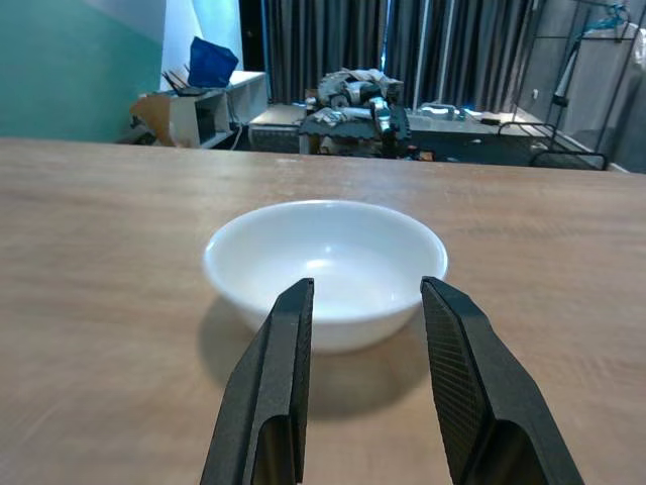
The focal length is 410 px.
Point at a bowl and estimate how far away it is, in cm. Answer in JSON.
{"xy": [366, 255], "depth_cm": 31.1}
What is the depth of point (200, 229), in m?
0.382
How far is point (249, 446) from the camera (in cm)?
6.3
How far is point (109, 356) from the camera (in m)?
0.229
